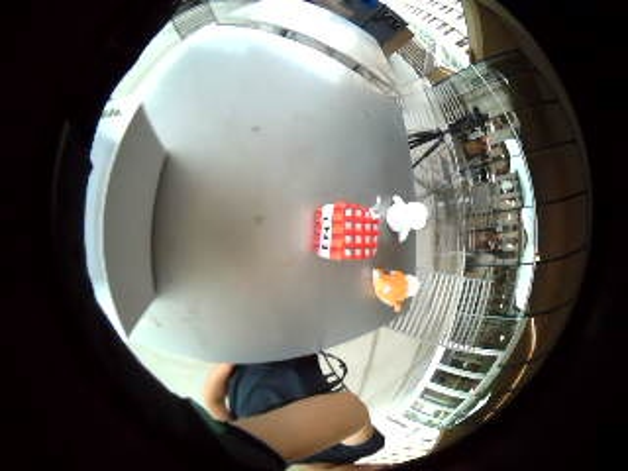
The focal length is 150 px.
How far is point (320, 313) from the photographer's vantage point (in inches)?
14.39

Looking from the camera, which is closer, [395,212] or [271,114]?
[271,114]

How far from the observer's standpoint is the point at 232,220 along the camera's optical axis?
28.6 centimetres

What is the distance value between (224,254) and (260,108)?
0.383 metres

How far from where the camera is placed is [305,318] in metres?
0.344

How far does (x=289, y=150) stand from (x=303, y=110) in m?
0.159

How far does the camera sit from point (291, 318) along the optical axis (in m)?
0.329

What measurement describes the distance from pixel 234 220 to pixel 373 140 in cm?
55.3

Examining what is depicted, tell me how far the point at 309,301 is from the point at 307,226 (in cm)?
19.1

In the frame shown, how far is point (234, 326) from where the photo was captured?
0.266 meters

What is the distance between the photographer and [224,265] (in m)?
0.272

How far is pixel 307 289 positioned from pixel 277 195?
0.241m

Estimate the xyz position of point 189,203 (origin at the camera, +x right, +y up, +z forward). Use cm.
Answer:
(-27.0, 4.9, 24.2)

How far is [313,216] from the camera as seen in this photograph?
1.217ft

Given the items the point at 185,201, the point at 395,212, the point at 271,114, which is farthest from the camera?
the point at 395,212

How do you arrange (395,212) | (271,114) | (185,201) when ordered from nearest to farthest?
(185,201) → (271,114) → (395,212)

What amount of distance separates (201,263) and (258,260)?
0.407 ft

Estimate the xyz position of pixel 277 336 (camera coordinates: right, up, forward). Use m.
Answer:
(-0.103, -0.276, 0.309)

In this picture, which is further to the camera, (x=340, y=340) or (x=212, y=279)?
(x=340, y=340)

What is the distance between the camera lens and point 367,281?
0.447m

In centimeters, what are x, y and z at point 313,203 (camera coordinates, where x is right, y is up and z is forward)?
(-1.5, 6.0, 37.3)

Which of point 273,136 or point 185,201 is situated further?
point 273,136

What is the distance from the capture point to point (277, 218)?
1.087 feet
